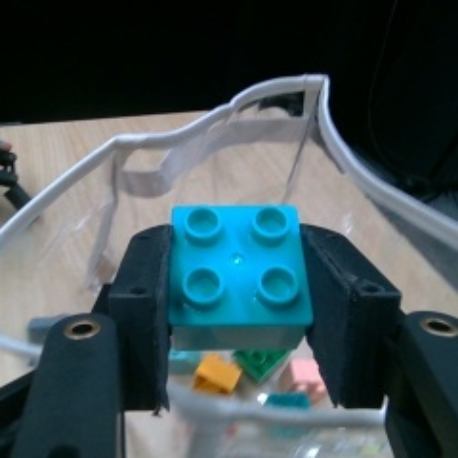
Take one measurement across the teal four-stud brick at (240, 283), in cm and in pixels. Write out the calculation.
Real span ~ 3.8 cm
Edge pixels: (240, 205), (240, 350)
Apparent span = 350 - 205 = 145 px
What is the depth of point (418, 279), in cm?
46.9
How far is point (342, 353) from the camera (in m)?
0.08
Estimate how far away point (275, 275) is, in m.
0.09
